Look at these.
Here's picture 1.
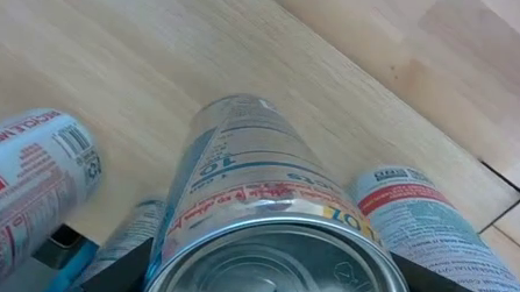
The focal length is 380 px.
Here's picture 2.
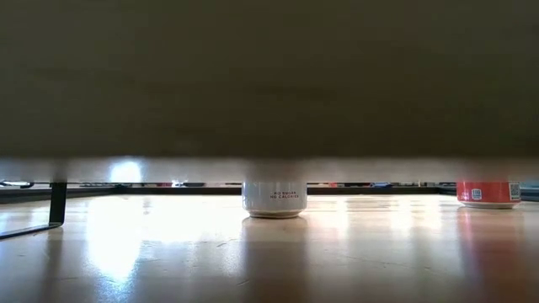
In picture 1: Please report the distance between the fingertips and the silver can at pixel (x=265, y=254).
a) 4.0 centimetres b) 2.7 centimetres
a) 4.0 centimetres

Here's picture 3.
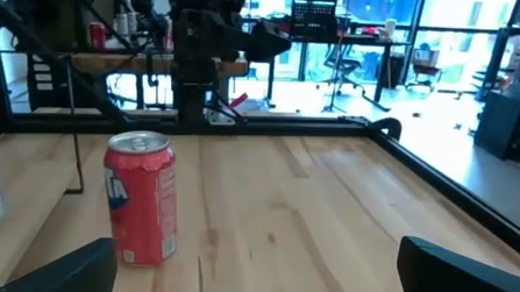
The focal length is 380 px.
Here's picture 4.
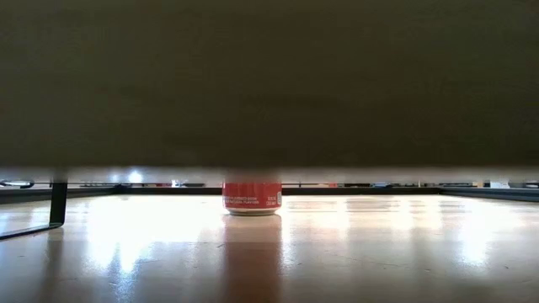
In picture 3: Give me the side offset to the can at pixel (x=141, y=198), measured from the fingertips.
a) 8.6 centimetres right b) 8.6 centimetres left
b) 8.6 centimetres left

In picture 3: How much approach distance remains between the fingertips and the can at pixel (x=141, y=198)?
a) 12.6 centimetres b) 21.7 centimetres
b) 21.7 centimetres

